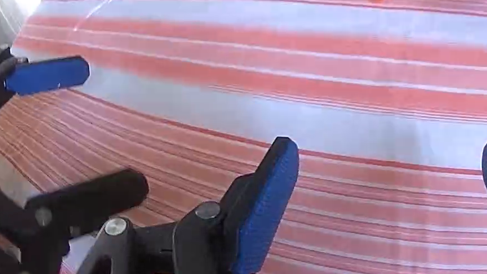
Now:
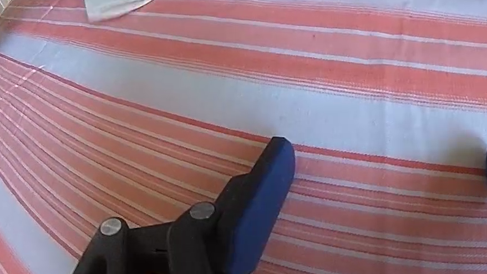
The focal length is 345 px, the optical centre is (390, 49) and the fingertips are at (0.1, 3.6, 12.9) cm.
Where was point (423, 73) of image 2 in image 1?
[421, 92]
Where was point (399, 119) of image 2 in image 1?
[399, 129]
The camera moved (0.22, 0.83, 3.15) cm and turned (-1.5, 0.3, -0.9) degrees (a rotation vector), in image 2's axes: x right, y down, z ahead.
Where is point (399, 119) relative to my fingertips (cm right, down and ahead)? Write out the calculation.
In image 1: (399, 129)
Lens distortion: small
With the camera's turn undone = (399, 129) rotated by (1.5, -0.3, 0.9) degrees = (396, 120)
Parallax in x = 396 - 399 = -3 px, too small to triangulate
Depth ≈ 14.0 cm
Right of the camera = (x - centre x) * depth / focal length = (399 - 390) * 14.0 / 345 = 0.4 cm
Down from the camera = (y - centre y) * depth / focal length = (119 - 49) * 14.0 / 345 = 2.8 cm
Offset = (right, down, depth) - fingertips = (0.4, 2.8, 14.0) - (0.1, 3.6, 12.9) = (0.3, -0.8, 1.1) cm
If I closed now, would that point be between the fingertips? maybe
